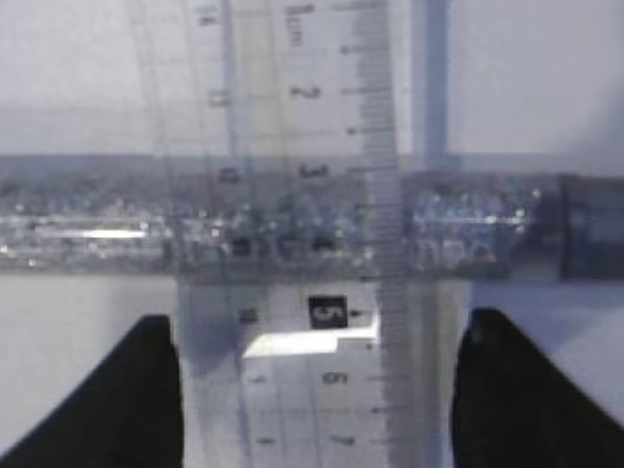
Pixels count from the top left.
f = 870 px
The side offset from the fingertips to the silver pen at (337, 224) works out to 0.3 centimeters right.
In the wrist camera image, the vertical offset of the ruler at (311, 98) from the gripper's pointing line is 3.2 centimeters up.
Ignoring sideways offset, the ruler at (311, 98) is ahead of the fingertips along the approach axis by 1.0 centimeters.
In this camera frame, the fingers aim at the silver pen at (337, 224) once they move up.
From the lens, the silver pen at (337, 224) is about 11.6 centimeters away.
